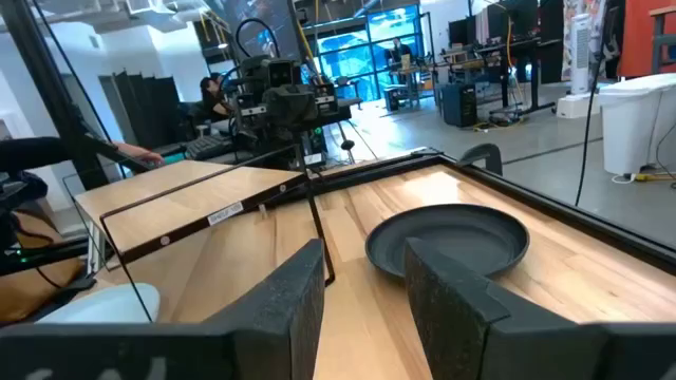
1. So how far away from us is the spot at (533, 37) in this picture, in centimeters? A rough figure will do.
around 407 cm
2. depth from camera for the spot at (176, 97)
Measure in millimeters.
around 4561 mm
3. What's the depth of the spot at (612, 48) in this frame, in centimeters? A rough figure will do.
around 423 cm
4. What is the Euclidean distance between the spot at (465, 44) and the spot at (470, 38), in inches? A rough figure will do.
around 6 in
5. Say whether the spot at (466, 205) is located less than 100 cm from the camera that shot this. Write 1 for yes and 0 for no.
1
